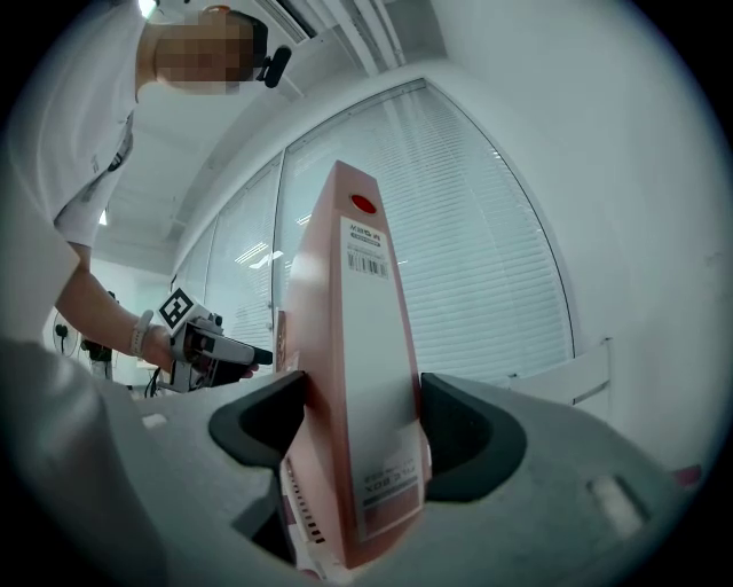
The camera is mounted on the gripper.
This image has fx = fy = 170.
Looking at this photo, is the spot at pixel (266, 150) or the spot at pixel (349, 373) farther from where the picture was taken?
spot at pixel (266, 150)
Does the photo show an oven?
no
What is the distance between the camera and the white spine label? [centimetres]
7.4
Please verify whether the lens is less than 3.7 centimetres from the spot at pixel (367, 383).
no
